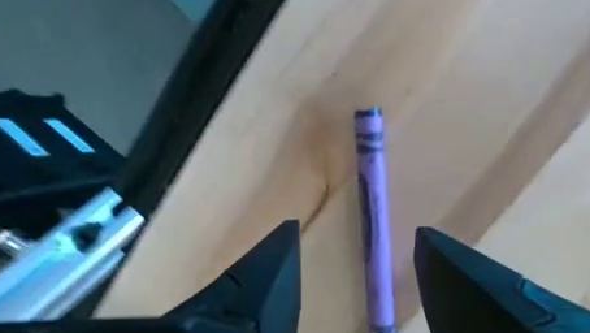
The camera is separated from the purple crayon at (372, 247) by 13.2 cm.
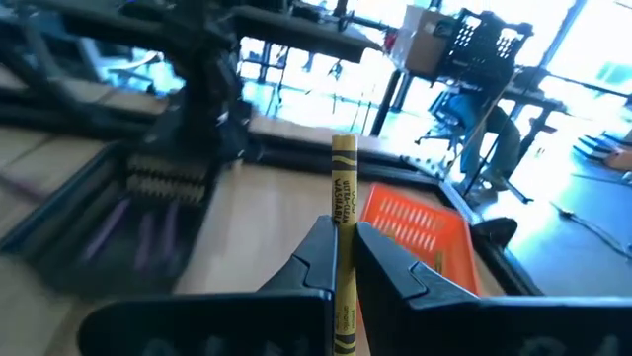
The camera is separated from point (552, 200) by 281.4 cm.
